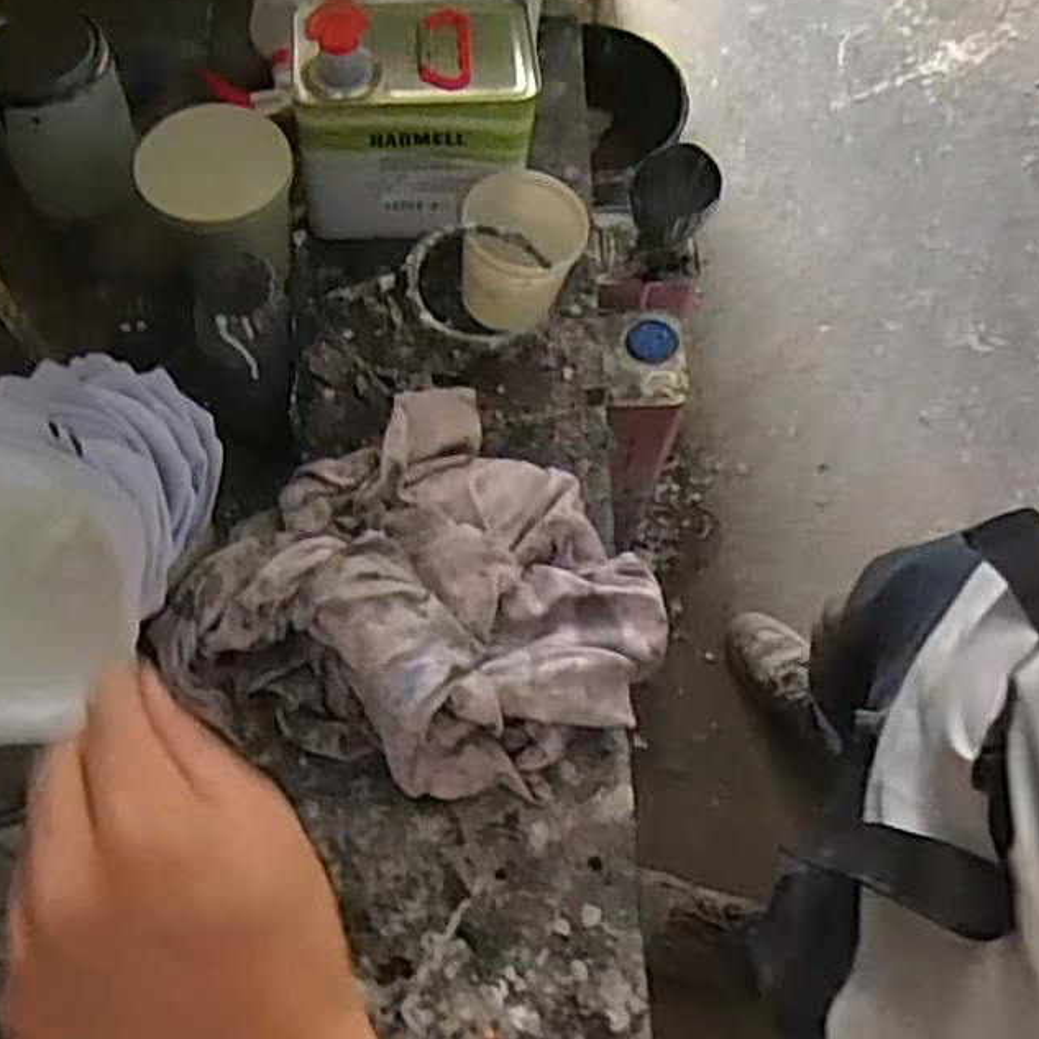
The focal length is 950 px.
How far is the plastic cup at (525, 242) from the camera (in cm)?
72.6
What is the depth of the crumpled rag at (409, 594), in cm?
60.5
